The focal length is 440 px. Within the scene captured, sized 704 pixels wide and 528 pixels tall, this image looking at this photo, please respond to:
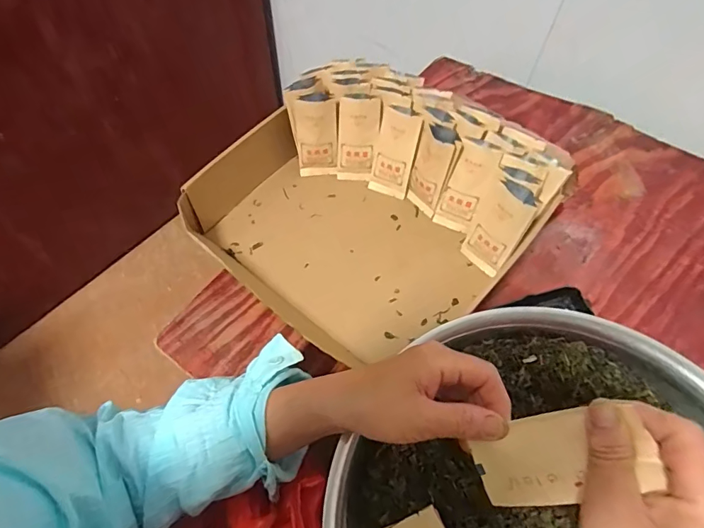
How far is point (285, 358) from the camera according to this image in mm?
368

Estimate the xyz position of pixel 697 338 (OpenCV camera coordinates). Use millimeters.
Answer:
(366, 81, 488)

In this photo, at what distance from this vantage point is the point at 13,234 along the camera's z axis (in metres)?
0.85

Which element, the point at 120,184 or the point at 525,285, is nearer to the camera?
the point at 525,285

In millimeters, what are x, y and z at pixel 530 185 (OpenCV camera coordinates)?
(181, -79, 467)

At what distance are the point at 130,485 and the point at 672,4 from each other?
769mm

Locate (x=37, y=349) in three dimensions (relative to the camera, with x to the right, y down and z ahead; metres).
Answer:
(-0.724, 0.197, 0.974)

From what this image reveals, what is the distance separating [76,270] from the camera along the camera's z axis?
1.01 m

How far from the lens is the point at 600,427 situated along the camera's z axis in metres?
0.26

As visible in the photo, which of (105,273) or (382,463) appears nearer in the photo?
(382,463)

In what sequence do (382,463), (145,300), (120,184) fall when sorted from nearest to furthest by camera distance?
(382,463)
(120,184)
(145,300)

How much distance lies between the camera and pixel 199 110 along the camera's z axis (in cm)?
99.6

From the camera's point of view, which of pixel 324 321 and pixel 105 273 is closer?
pixel 324 321

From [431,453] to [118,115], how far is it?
2.840 feet

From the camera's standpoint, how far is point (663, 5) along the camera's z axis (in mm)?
566

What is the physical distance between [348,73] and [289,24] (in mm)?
534

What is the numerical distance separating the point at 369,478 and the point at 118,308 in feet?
2.99

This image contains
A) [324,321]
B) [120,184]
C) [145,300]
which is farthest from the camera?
[145,300]

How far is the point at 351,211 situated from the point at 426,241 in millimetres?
103

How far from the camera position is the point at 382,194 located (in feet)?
1.93

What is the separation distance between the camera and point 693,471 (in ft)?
0.74

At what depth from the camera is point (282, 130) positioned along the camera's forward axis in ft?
1.93

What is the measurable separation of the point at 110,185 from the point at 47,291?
29.4 cm
